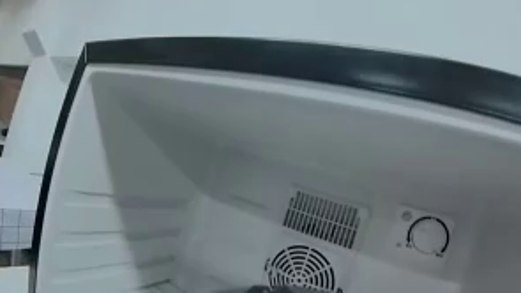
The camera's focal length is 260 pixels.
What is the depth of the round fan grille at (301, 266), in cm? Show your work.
Real span ≈ 8.3 cm
Edge pixels: (267, 262), (334, 270)
Span in the image = √((334 - 267)² + (270 - 262)²) = 67 px
Distance from the camera = focal length × real span / span in the image = 260 × 8.3 / 67 = 32.2 cm
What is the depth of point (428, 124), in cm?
9.7
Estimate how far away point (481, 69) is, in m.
0.088
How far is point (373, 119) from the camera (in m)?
0.113
